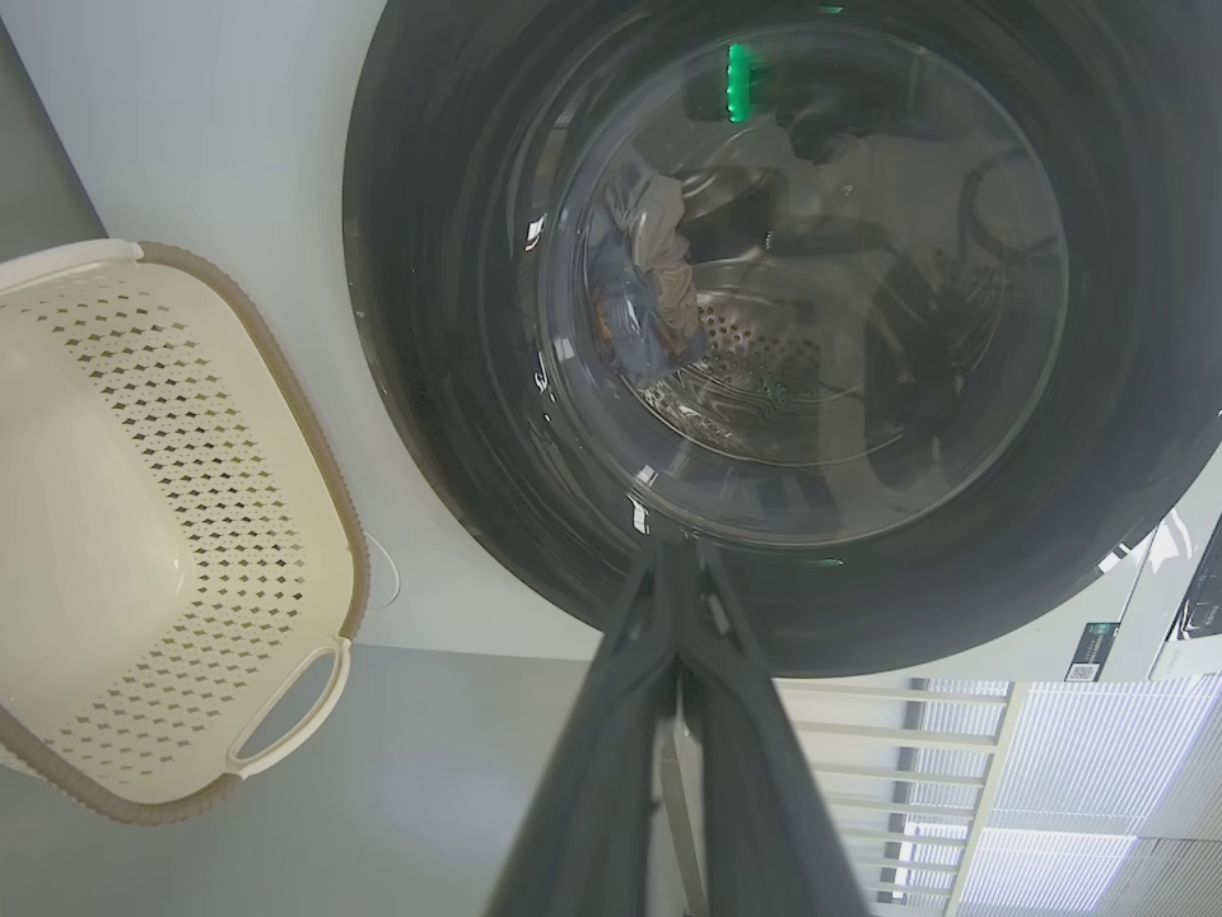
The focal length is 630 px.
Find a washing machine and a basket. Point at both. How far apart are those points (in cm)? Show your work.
Washing machine: at (1003, 405), depth ≈ 35.3 cm
Basket: at (126, 555), depth ≈ 42.7 cm
Difference in the image plane ≈ 58.7 cm
Depth difference = 42.7 - 35.3 = 7.4 cm
Total distance = sqrt(difference in the image plane^2 + depth difference^2) = sqrt(58.7^2 + 7.4^2) = 59.2 cm
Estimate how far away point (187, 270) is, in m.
0.345
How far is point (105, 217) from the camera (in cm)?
39.1
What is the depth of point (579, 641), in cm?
52.5
